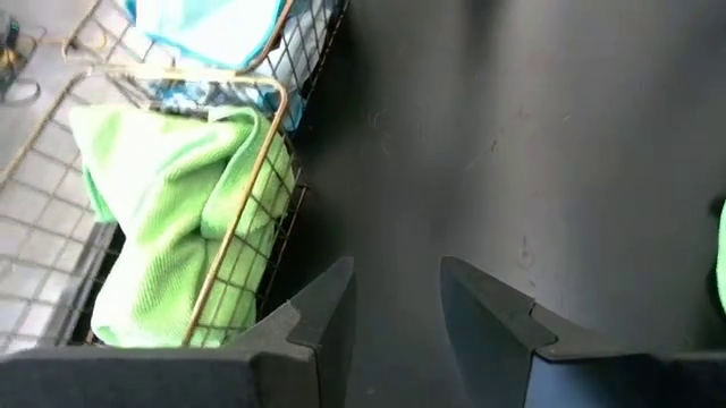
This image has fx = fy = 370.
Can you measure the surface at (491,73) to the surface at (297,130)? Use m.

0.205 m

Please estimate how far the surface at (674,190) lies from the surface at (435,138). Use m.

0.194 m

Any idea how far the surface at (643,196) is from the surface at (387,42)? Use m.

0.289 m

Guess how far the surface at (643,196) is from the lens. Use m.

0.286 m

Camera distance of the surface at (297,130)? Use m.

0.390 m

